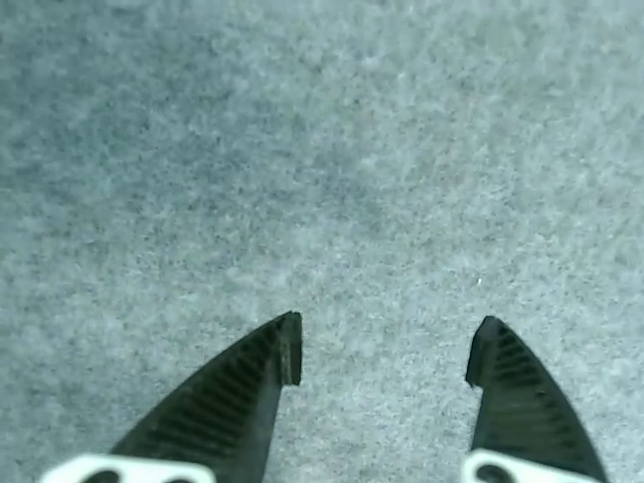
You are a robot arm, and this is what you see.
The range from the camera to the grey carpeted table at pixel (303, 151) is 0.154 meters.
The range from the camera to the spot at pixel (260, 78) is 0.147 meters.
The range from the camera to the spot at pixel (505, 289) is 0.168 meters.
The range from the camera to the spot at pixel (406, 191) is 0.158 meters.
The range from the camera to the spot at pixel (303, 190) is 0.157 meters.
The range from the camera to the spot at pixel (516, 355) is 0.106 meters.
